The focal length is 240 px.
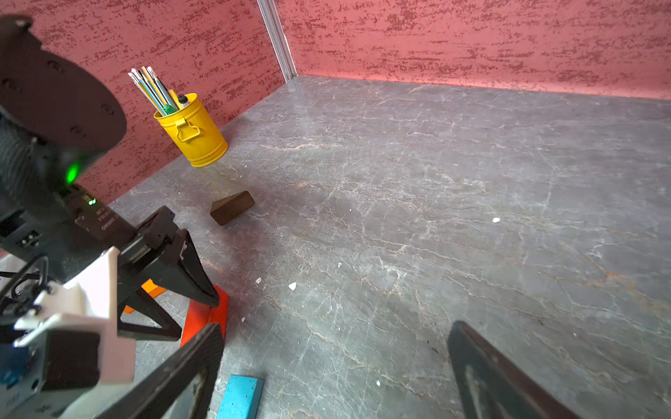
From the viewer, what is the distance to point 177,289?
0.21 metres

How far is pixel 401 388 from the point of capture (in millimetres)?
191

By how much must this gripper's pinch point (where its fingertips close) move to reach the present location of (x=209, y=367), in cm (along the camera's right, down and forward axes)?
(-4.5, 0.4, -1.0)

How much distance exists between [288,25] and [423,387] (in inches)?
33.46

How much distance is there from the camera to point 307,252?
301 millimetres

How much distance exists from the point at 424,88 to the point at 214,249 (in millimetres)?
492

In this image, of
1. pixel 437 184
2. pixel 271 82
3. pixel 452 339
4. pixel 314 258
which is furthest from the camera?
pixel 271 82

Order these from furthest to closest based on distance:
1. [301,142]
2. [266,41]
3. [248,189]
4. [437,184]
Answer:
[266,41] > [301,142] > [248,189] > [437,184]

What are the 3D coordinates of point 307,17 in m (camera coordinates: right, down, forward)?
(-0.066, -0.477, 0.644)

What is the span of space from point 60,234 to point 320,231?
0.765 ft

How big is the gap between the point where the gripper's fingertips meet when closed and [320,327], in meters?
0.16

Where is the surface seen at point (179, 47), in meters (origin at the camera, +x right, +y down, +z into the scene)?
(-0.382, -0.369, 0.590)

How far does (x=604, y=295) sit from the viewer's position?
0.642 ft

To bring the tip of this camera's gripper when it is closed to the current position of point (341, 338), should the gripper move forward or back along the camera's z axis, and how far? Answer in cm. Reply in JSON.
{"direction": "forward", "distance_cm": 13.1}

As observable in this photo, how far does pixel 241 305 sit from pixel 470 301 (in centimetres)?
24.4

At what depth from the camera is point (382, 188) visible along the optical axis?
0.34 meters

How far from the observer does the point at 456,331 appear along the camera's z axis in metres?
0.09

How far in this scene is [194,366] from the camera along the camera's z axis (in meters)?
0.08

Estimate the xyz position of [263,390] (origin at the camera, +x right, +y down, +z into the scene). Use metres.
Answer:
(-0.063, 0.159, 0.216)

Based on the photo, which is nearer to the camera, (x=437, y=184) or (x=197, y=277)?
(x=197, y=277)

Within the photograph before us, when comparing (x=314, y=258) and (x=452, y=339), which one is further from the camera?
(x=314, y=258)

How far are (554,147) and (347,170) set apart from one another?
0.28 metres

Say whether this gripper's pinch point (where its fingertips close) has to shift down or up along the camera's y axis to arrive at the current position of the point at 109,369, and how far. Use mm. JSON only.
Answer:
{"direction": "down", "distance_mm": 35}

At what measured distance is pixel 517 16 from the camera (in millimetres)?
372

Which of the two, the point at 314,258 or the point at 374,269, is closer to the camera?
the point at 374,269

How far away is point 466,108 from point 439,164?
5.81 inches

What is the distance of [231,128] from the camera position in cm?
62.5
